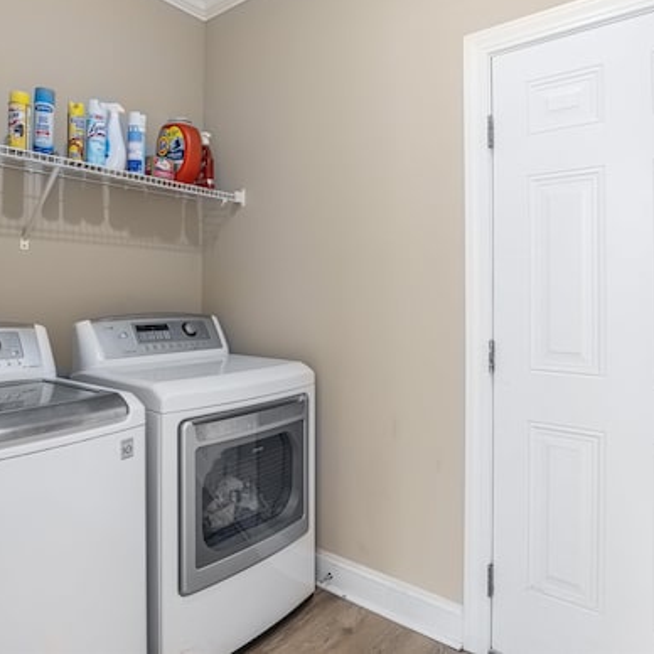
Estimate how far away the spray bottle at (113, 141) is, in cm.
208.2
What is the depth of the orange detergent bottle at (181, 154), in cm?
228.3
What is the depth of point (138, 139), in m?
2.141
